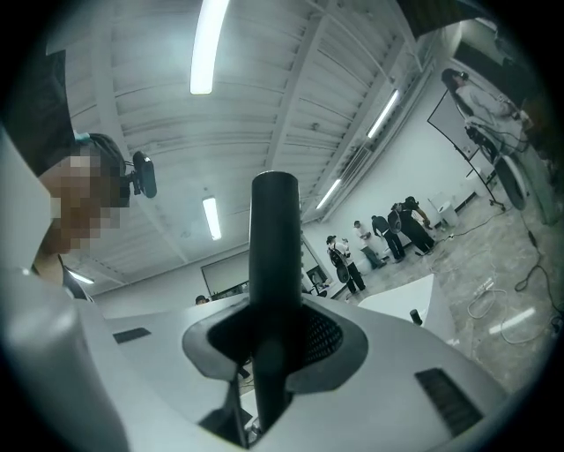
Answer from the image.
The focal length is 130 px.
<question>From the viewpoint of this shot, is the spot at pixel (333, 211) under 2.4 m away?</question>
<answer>no</answer>
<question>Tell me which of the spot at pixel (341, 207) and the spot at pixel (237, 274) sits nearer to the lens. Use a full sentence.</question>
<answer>Weighing the spot at pixel (341, 207) against the spot at pixel (237, 274) for camera distance, the nearer is the spot at pixel (237, 274).</answer>
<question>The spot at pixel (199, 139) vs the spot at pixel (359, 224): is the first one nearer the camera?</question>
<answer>yes</answer>
